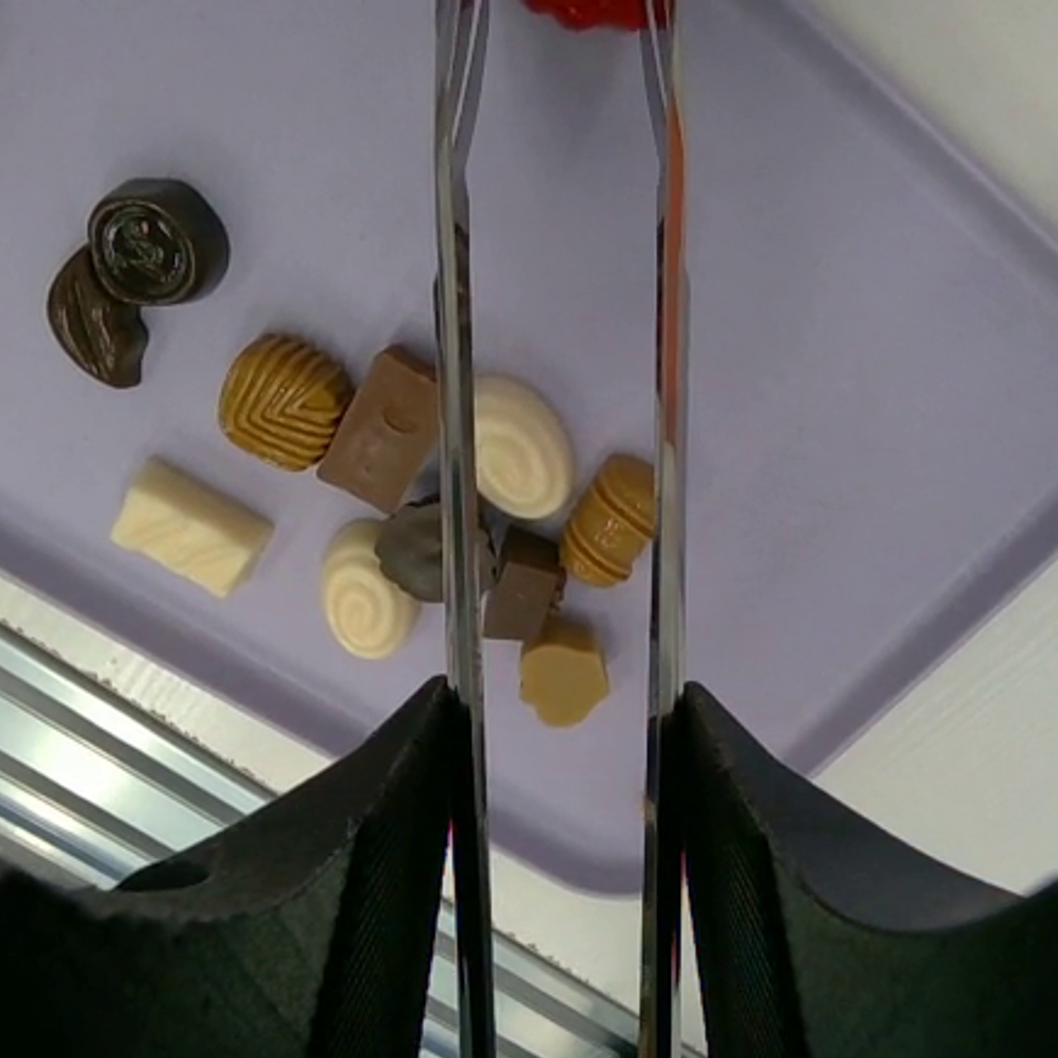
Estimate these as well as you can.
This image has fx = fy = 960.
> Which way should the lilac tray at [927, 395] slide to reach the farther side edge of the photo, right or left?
Left.
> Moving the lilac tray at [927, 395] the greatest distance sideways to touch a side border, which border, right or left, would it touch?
Left.
